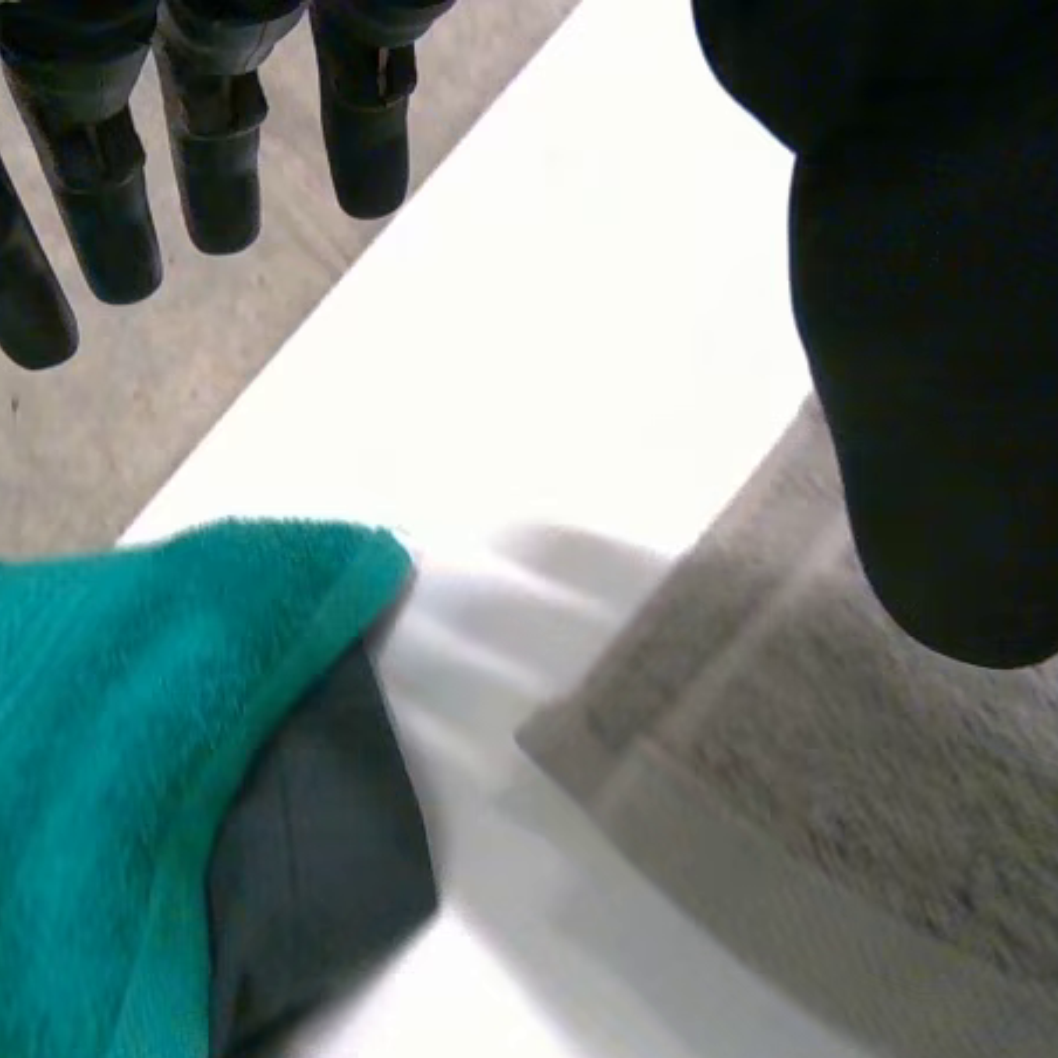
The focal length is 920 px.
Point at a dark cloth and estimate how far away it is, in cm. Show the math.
Pixel: (314, 843)
Edges: (217, 846), (430, 842)
Apparent span = √((430 - 217)² + (846 - 842)²) = 213 px
Physical span ≈ 4.8 cm
Depth = focal length · physical span / apparent span = 920 · 4.8 / 213 = 20.7 cm
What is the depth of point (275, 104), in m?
0.575
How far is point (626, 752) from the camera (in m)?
0.192
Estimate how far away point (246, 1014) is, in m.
0.183
